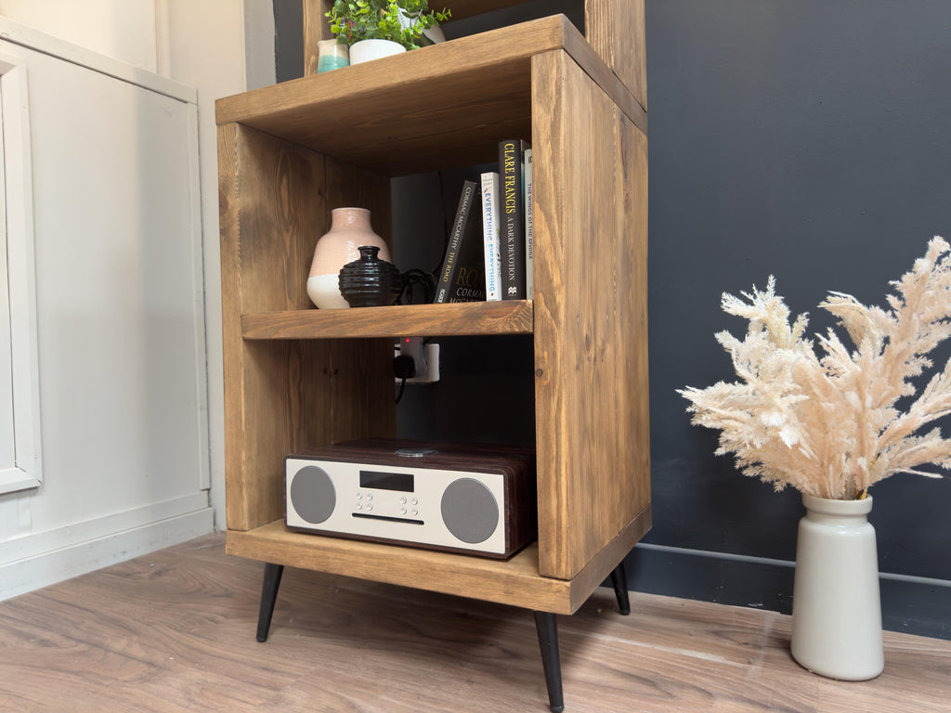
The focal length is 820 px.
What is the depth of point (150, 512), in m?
1.754
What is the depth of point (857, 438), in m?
1.124
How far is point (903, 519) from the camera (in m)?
1.278
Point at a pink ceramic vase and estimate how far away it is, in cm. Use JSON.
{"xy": [341, 254], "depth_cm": 135.9}
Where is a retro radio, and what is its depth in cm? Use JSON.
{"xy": [416, 494], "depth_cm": 117.8}
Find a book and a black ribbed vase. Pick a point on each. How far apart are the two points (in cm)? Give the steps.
Book: at (512, 216), depth ≈ 115.3 cm
Black ribbed vase: at (370, 280), depth ≈ 127.5 cm
Offset across the image ≈ 22.9 cm
Depth offset = 127.5 − 115.3 = 12.2 cm
Straight-line distance = √(offset across the image² + depth offset²) = √(22.9² + 12.2²) = 25.9 cm
